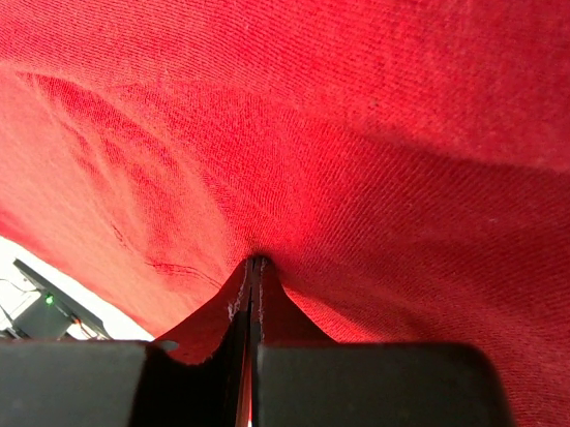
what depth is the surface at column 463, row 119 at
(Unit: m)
0.064

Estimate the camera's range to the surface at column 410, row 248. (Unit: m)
0.094

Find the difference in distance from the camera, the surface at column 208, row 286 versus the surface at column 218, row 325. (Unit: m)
0.103

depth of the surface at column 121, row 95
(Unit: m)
0.114

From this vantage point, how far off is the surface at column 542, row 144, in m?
0.061

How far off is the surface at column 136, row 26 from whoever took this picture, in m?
0.090

